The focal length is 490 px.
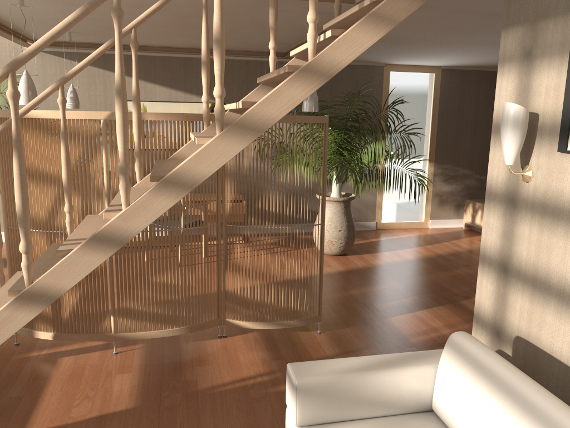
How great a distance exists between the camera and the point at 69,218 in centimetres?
303

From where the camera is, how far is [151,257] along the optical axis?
132 inches

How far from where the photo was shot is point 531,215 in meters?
2.23

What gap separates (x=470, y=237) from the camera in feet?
23.2

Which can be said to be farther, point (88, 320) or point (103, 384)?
point (88, 320)

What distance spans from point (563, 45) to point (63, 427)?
9.83 feet

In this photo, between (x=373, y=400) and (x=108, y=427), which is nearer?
(x=373, y=400)

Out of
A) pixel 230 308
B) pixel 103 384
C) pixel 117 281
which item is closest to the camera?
pixel 103 384

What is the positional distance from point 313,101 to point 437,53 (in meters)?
2.44

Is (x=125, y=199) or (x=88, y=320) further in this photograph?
(x=88, y=320)

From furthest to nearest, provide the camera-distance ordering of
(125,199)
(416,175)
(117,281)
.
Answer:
1. (416,175)
2. (117,281)
3. (125,199)

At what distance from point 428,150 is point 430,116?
500 millimetres

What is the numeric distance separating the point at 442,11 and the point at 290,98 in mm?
1965

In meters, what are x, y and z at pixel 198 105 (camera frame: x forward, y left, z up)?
(6.54, 1.15, 1.43)

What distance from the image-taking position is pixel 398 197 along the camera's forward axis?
744 cm

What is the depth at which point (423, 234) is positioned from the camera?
23.6ft

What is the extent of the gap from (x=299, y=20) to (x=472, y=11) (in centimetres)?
150

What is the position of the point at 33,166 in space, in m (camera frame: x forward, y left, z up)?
(3.17, 1.62, 0.30)

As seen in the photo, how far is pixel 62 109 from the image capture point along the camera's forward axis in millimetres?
2910

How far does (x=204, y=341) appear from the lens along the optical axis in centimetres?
363

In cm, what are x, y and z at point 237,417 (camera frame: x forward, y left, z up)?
(272, 26, -112)

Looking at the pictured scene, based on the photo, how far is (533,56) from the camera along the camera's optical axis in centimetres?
220

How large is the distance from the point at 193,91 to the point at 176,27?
1642mm
